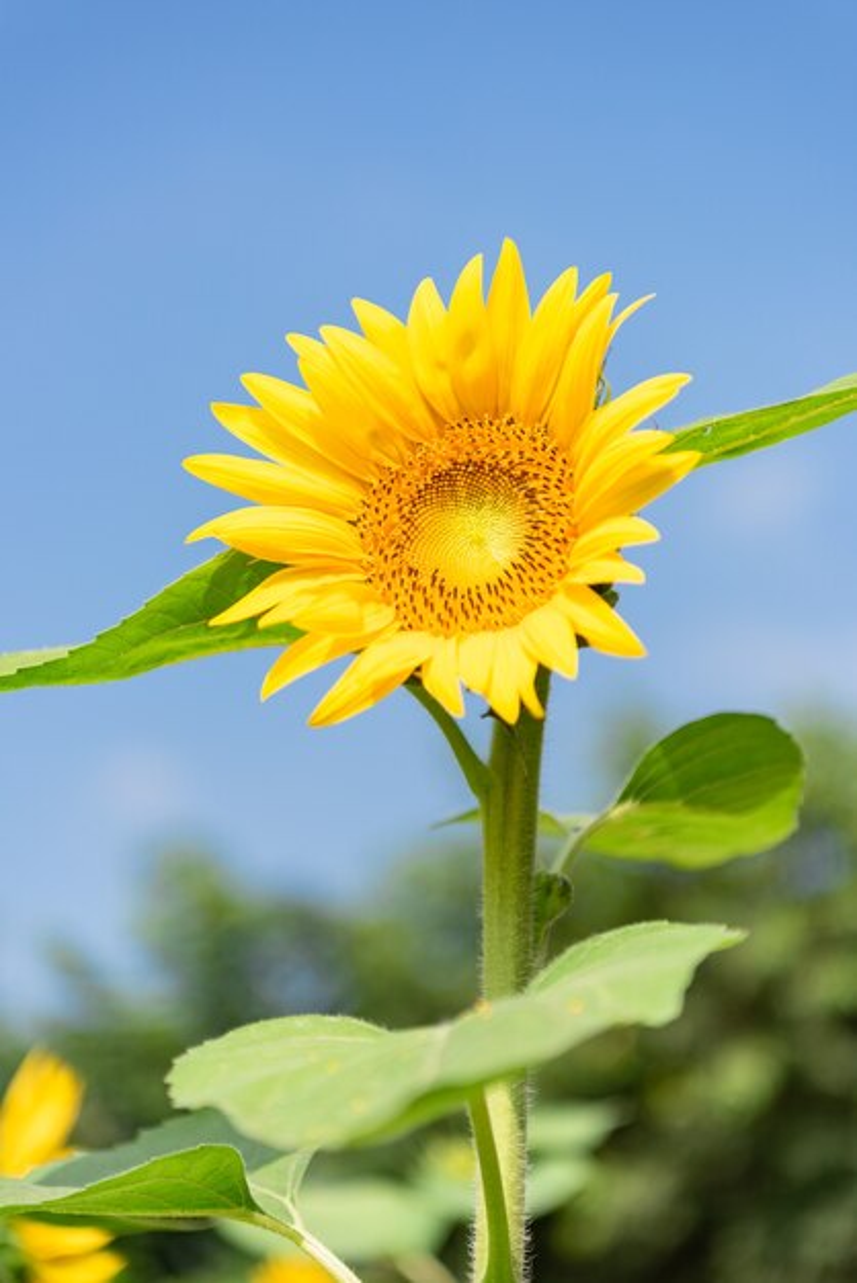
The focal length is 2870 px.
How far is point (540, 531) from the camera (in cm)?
87.4
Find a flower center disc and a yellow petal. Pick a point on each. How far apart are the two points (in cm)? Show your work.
Flower center disc: at (470, 527), depth ≈ 89.7 cm
Yellow petal: at (286, 535), depth ≈ 84.9 cm
Gap in the image plane ≈ 5.6 cm
Depth gap = 89.7 - 84.9 = 4.8 cm
Distance = sqrt(gap in the image plane^2 + depth gap^2) = sqrt(5.6^2 + 4.8^2) = 7.4 cm
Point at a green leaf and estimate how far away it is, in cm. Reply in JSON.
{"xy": [441, 1058], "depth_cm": 68.4}
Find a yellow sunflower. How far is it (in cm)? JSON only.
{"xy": [445, 490], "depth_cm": 89.2}
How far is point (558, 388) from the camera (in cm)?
85.4
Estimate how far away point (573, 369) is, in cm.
84.7
